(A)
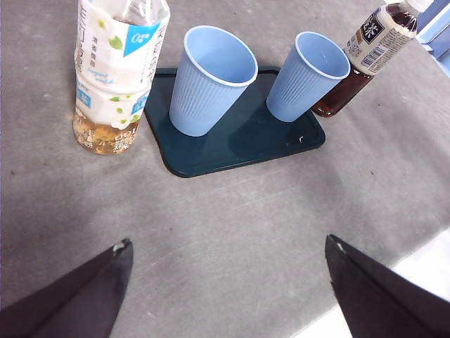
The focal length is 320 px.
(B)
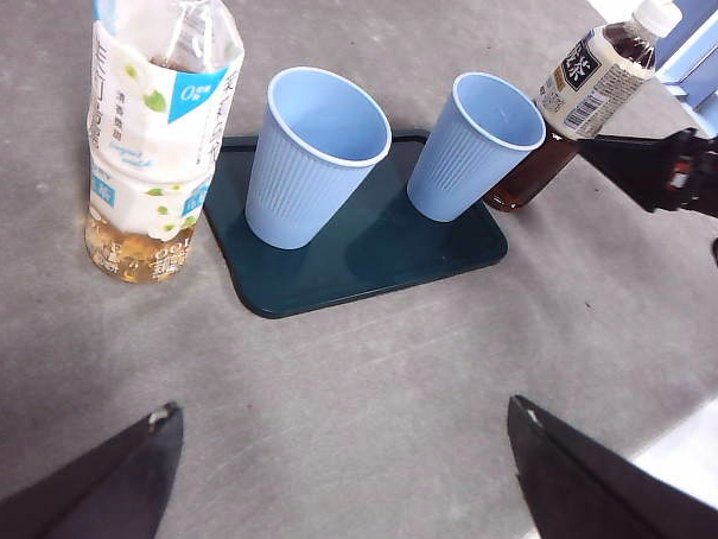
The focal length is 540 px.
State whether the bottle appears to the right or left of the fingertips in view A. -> Right
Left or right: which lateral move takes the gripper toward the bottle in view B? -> Right
